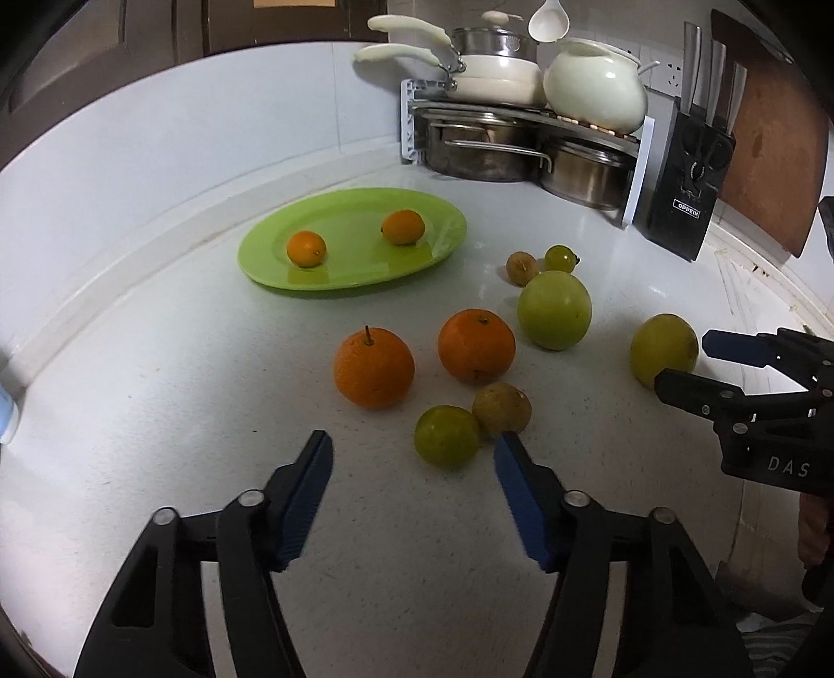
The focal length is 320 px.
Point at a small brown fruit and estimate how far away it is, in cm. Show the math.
Location: (502, 408)
Edge pixels: (472, 414), (530, 402)
Apparent span = √((530 - 472)² + (414 - 402)²) = 59 px
True span ≈ 2.8 cm
Depth = focal length × true span / apparent span = 320 × 2.8 / 59 = 15.2 cm
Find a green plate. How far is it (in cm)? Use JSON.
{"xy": [449, 230], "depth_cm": 28.0}
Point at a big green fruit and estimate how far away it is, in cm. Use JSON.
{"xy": [554, 309], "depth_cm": 17.1}
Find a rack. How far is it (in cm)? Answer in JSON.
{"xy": [522, 112], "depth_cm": 32.9}
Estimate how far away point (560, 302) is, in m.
0.170
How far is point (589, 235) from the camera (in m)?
0.322
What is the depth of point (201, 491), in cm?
12.9
